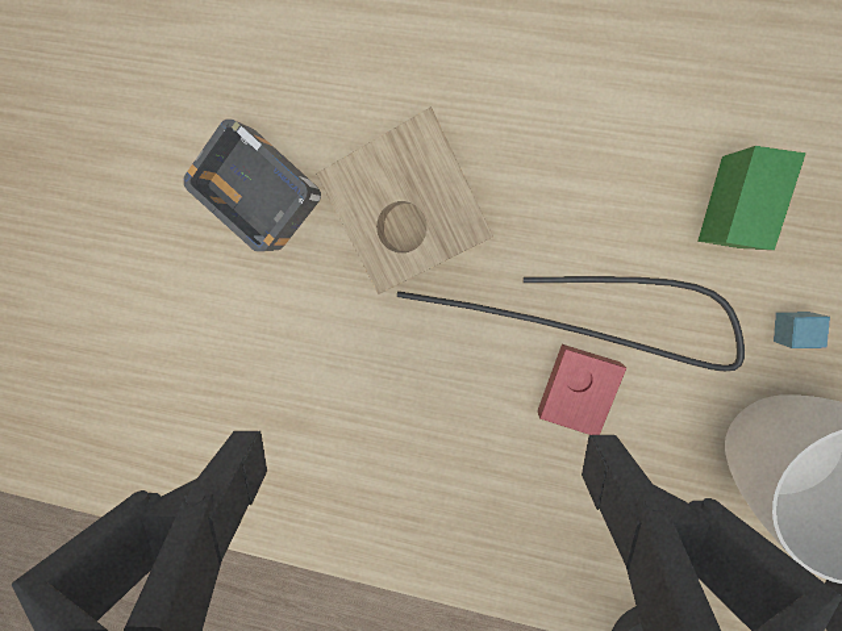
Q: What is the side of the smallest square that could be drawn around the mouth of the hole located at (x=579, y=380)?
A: approx. 2.1 cm
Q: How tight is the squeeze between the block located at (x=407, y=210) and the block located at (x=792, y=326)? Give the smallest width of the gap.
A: approx. 22.2 cm
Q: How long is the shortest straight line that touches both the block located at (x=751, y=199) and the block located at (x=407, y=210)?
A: approx. 15.4 cm
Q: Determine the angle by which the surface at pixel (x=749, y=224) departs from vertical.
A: approx. 90°
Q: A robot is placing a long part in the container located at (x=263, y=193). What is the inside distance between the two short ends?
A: approx. 7.5 cm
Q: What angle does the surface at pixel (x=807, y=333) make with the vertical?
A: approx. 90°
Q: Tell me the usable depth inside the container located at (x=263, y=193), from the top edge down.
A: approx. 2.5 cm
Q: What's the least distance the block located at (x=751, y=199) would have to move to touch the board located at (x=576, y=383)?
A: approx. 10.8 cm
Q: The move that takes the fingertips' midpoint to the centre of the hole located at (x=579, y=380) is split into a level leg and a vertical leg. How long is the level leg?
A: approx. 10.4 cm
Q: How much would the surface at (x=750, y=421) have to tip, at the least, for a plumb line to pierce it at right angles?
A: approx. 77°
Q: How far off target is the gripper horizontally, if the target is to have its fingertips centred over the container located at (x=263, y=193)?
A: approx. 20.0 cm
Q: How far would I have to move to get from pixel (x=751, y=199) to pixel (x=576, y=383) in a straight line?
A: approx. 17.3 cm
